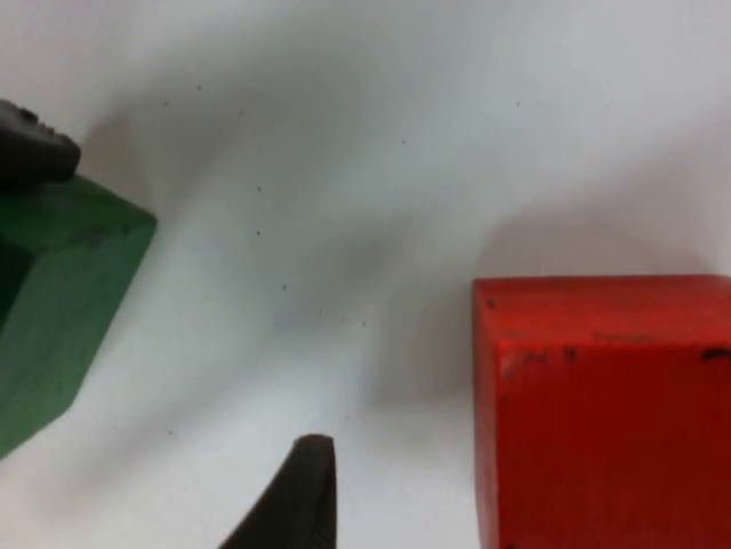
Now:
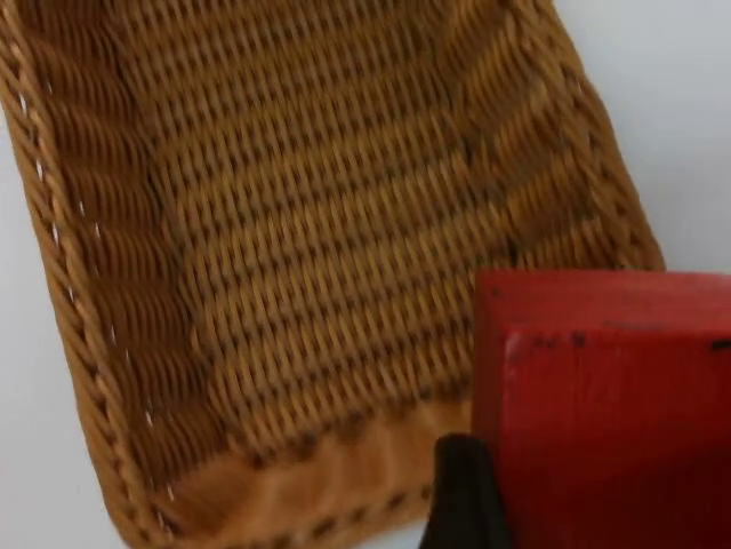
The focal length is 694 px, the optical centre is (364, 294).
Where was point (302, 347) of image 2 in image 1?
out of view
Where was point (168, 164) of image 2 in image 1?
out of view
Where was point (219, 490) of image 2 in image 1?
out of view
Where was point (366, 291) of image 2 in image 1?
out of view
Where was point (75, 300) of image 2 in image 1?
out of view
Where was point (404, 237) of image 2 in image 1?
out of view
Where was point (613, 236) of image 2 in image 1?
out of view
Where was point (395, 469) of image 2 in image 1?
out of view
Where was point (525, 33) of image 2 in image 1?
out of view
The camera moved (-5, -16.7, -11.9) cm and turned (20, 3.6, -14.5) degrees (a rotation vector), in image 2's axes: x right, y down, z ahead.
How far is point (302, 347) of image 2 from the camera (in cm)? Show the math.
In image 1: out of view, so can't triangulate
Depth by eye ≈ 28.2 cm
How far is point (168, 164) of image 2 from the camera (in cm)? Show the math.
In image 1: out of view, so can't triangulate
Depth by eye ≈ 29.7 cm
